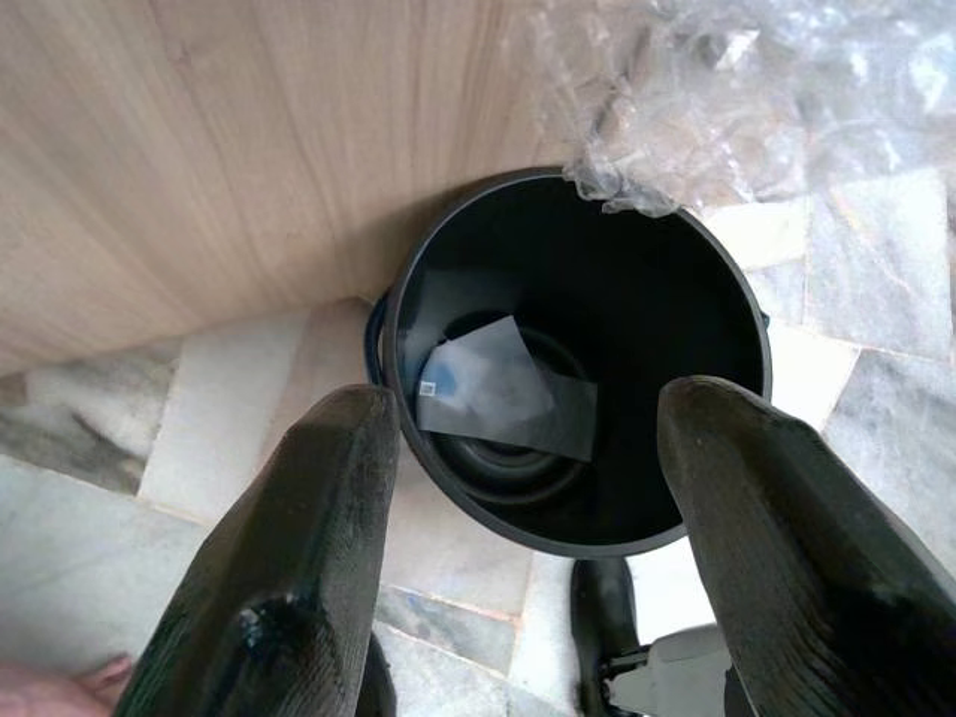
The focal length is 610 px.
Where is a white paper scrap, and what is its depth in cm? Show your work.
Location: (502, 392)
Edges: (424, 365), (596, 398)
Apparent span = √((596 − 424)² + (398 − 365)²) = 175 px
Physical span ≈ 20.1 cm
Depth = focal length × physical span / apparent span = 610 × 20.1 / 175 = 70.1 cm
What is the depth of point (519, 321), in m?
0.704
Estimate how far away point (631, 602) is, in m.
0.660
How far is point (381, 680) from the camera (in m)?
0.611
